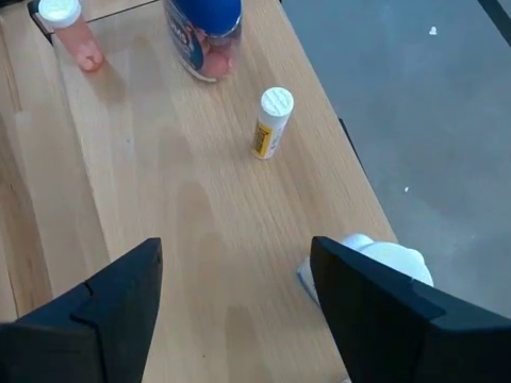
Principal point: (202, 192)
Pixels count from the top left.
1. Estimate the offset from the camera to the blue-lidded jar in cm, expressed along x right, y down, z forward.
(-0.3, -10.3, 20.6)
2. Estimate the pinkish bottle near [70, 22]'s position minus the fingertip point, component-wise along the camera axes x right, y down, z forward, in cm.
(-10.4, -13.2, 12.2)
